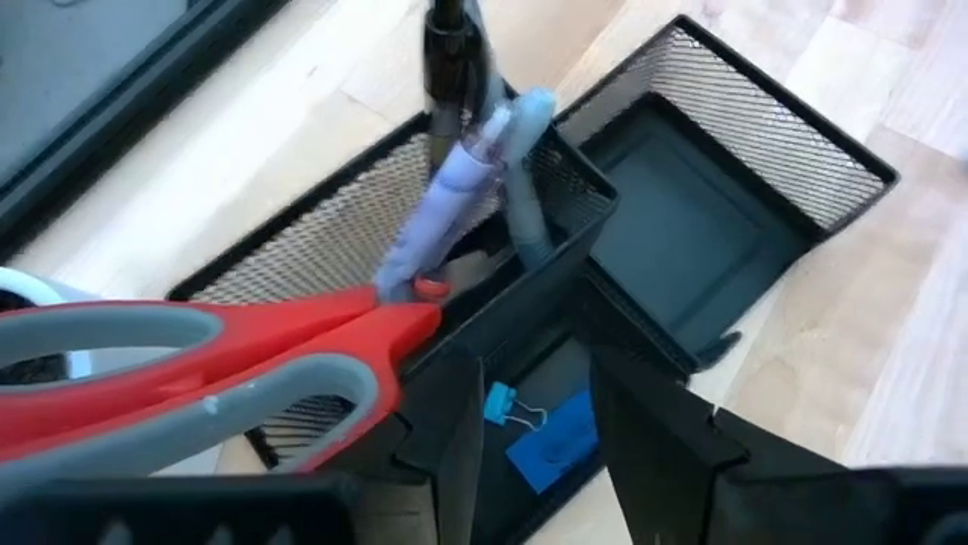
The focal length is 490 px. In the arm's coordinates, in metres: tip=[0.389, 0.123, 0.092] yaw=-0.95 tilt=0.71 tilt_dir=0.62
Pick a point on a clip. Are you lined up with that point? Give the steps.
Clip: at (498, 403)
Where the gripper would land, going straight down: (515, 405)
Gap right in the picture ≈ -0.007 m
Gap up in the picture ≈ 0.000 m
Picture right, in the arm's axes = (cos(yaw), sin(yaw)) = (cos(-0.95), sin(-0.95)) = (0.582, -0.813)
Picture up, in the arm's axes = (-sin(yaw), cos(yaw)) = (0.813, 0.582)
Move = gap right × picture right + gap up × picture up = -0.007 × (0.582, -0.813) + 0.000 × (0.813, 0.582) = (-0.004, 0.006) m
New position = tip + move = (0.389, 0.123) + (-0.004, 0.006) = (0.385, 0.129) m
Distance to move = √((-0.004)² + 0.006²) = 0.007 m
Lined up (within 0.02 m)? 0.007 < 0.02, so yes
